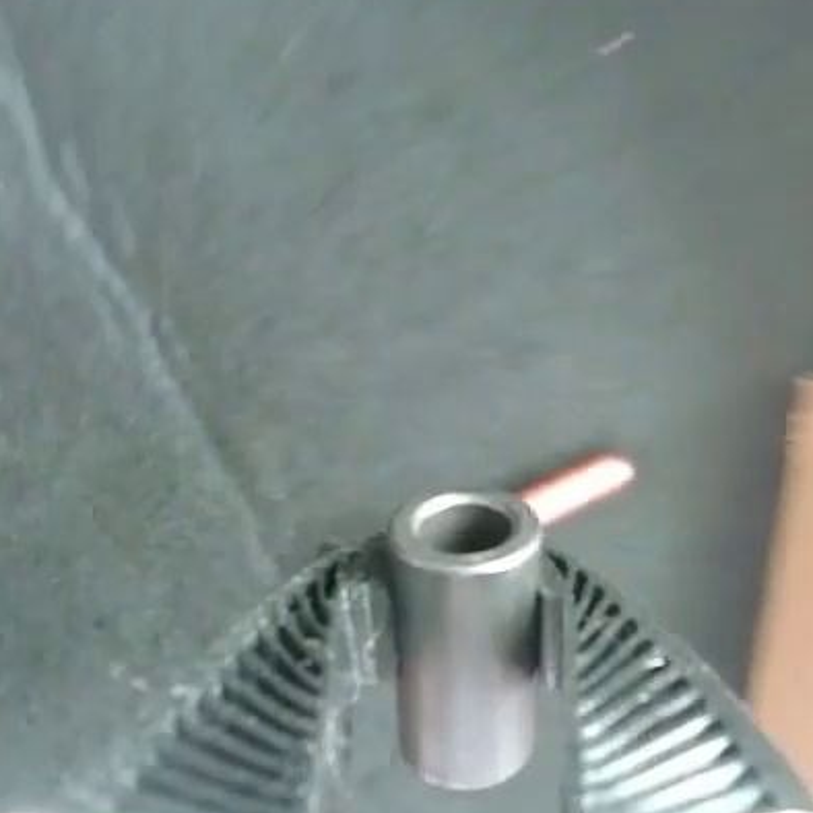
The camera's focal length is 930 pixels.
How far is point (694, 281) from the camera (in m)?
0.253
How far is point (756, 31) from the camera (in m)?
0.254
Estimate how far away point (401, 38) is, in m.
0.227
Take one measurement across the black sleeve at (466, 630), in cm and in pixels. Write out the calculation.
Physical span ≈ 4.2 cm
Edges: (466, 494), (466, 789)
Span in the image = 789 − 494 = 295 px
